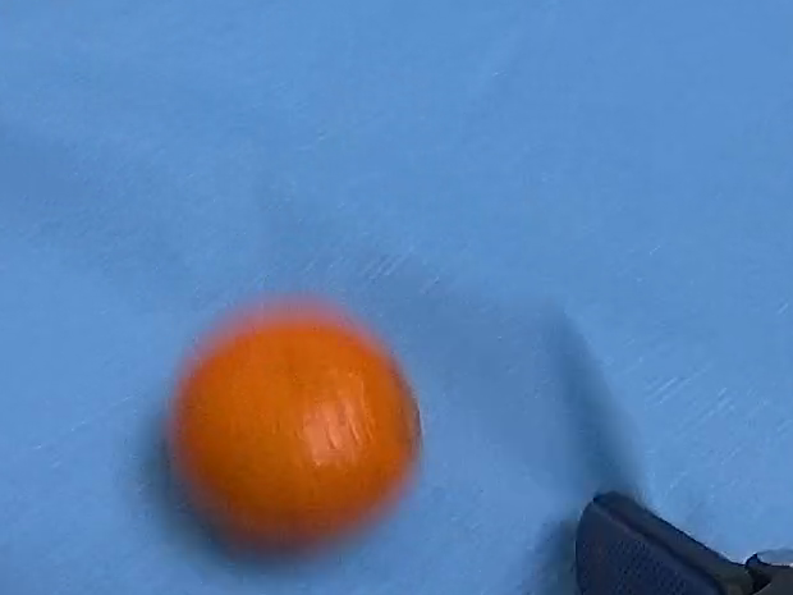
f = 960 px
Prompt: How wide is the orange fruit, so I know how far to open the claw in cm? Digits only.
Response: 3.8

Prompt: Say the depth of the orange fruit. I need it in cm. Digits only.
Response: 13.2

